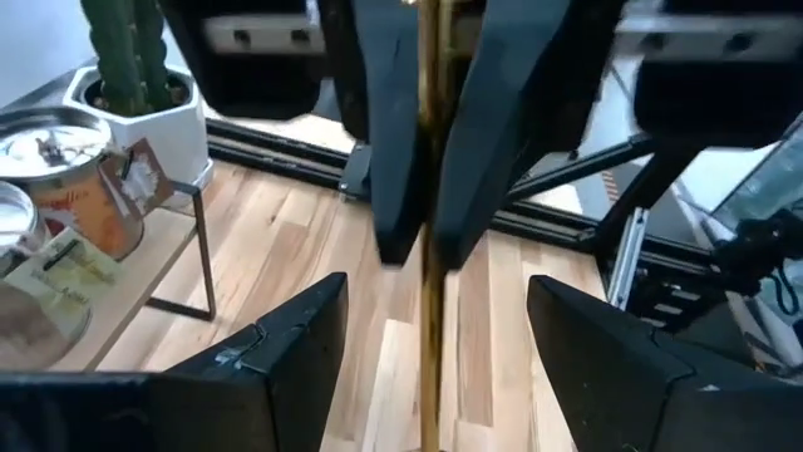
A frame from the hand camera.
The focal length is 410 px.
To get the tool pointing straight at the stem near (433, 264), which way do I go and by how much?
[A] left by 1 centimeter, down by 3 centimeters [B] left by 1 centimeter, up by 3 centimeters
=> B
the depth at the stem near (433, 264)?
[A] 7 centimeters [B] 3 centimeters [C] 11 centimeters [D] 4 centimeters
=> A
